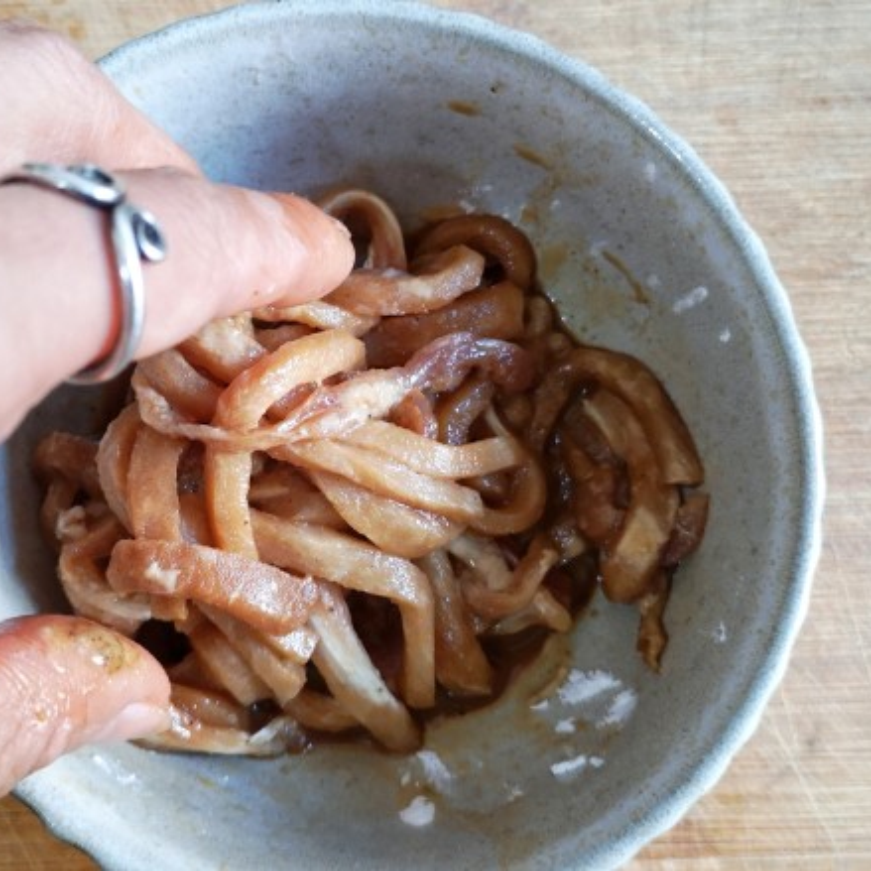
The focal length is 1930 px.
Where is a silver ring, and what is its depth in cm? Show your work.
Position in the image: (122, 248)
Edge pixels: (82, 163), (135, 356)
Size in pixels = sqrt((135 - 82)**2 + (356 - 163)**2) = 200 px
Actual size ~ 1.9 cm
Depth = focal length * actual size / size in pixels = 1930 * 1.9 / 200 = 18.3 cm
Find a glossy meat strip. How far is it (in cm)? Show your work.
Position in the image: (213, 582)
Edge pixels: (110, 556), (310, 606)
Size in pixels = sqrt((310 - 110)**2 + (606 - 556)**2) = 206 px
Actual size ~ 2.4 cm
Depth = focal length * actual size / size in pixels = 1930 * 2.4 / 206 = 22.5 cm
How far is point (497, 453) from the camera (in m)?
0.243
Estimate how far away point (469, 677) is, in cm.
24.5
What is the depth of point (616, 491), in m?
0.245
